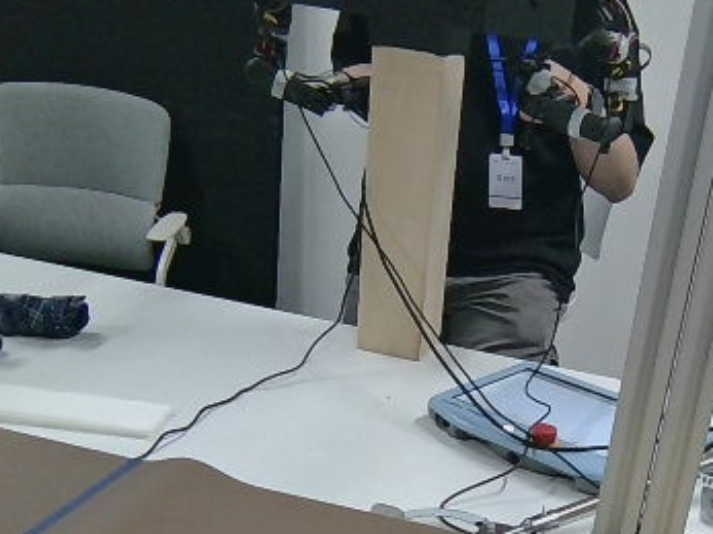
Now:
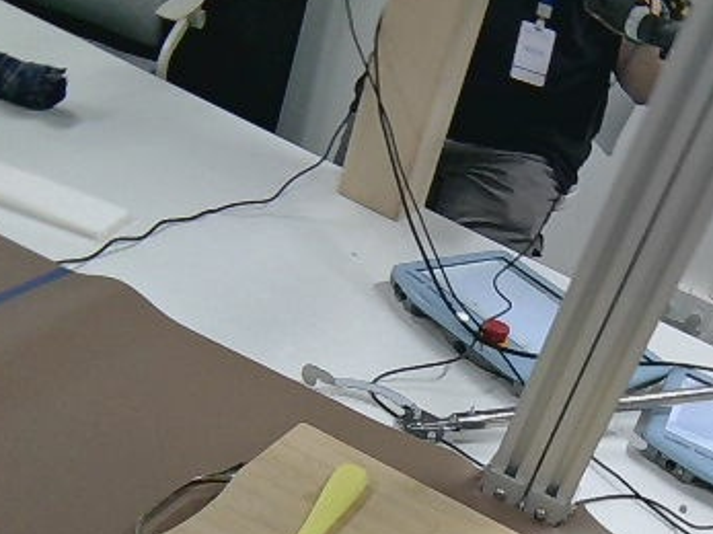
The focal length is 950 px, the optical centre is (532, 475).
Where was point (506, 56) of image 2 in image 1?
[482, 189]
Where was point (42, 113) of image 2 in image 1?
[70, 341]
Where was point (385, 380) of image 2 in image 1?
[451, 504]
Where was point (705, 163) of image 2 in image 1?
out of view
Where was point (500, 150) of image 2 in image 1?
[496, 276]
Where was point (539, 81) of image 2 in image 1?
[517, 204]
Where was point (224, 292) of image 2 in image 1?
[278, 458]
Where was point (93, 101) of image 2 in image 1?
[113, 320]
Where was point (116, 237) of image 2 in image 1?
[165, 431]
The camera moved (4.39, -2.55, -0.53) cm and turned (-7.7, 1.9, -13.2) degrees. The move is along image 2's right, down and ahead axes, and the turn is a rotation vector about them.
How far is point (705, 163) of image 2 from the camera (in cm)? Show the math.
Same point in image 1: out of view, so can't triangulate
Depth by eye: about 53.5 cm
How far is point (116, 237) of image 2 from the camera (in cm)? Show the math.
Same point in image 1: (165, 431)
Lens distortion: small
Corrected for the turn = (165, 431) rotated by (7.7, -1.9, 13.2) degrees = (156, 211)
Disparity in x = 156 - 116 = 40 px
Pixels from centre = 156 - 532 = -376 px
Depth = (focal length * move right - pixels from centre * move ahead) / disparity = (950 * 4.39 - (-376) * (-0.53)) / 40 = (4170.5 - 199.28) / 40 = 3971.22 / 40 = 99.3 cm
